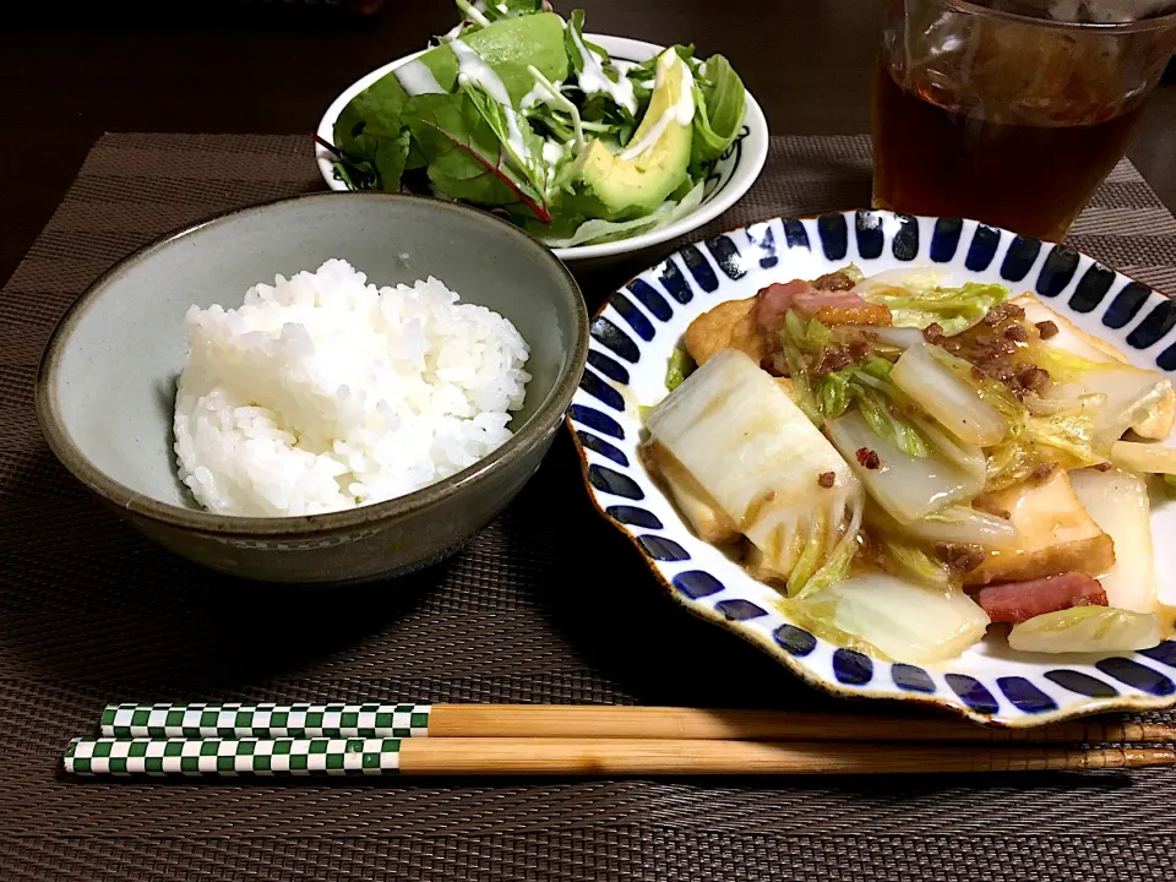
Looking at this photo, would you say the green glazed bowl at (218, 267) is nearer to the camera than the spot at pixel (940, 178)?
yes
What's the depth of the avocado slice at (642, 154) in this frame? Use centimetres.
I'd say 39.1 centimetres.
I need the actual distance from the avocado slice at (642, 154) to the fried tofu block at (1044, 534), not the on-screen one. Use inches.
It comes to 7.3 inches.
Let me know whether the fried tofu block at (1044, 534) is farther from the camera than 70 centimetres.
no
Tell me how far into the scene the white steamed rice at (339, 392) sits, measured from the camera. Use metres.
Its depth is about 0.270 metres.
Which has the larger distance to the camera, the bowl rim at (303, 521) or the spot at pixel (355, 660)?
The spot at pixel (355, 660) is more distant.
